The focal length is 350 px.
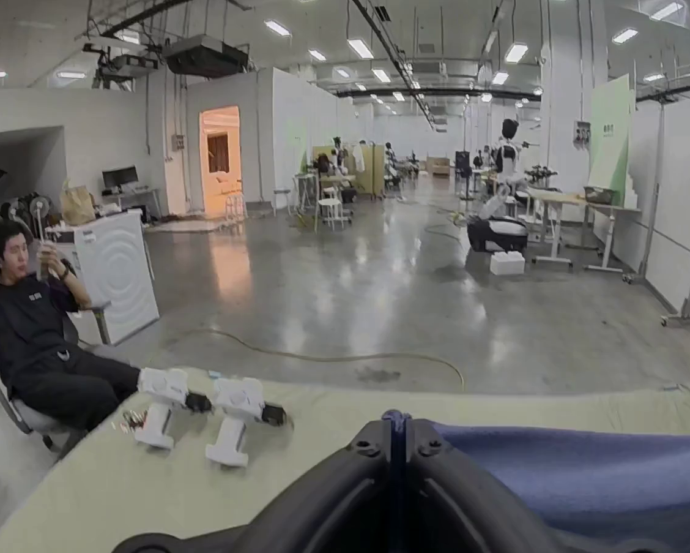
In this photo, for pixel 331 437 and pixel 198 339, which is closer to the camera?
pixel 331 437

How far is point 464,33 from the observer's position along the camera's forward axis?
569.6cm

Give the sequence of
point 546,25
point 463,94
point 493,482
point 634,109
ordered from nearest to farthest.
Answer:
point 493,482 < point 634,109 < point 546,25 < point 463,94

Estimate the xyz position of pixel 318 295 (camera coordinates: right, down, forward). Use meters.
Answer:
(-0.222, 0.156, 2.882)

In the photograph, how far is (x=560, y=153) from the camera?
450.4cm

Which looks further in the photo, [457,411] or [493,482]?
[457,411]

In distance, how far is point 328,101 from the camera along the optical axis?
690.9 cm

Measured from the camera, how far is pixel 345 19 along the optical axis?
5.595m

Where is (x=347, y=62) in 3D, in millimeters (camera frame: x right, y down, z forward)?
(-94, -4584, 6578)

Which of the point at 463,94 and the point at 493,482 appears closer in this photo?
the point at 493,482

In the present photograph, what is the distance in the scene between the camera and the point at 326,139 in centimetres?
704.8

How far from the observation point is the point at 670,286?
2.020 metres

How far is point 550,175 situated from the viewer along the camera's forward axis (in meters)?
3.307

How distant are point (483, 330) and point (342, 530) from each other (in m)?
2.303

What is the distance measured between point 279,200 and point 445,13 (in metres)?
4.960

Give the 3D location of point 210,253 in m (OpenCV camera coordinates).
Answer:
(-1.752, -0.295, 4.318)

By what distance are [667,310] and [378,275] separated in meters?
2.682

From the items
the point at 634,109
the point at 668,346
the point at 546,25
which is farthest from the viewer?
the point at 546,25

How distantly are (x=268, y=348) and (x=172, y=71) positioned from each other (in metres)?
6.179

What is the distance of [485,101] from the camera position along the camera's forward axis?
19.038 feet

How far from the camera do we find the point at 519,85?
18.425 ft

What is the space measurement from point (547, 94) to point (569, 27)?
4.350 feet

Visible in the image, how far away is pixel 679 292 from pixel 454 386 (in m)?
2.135
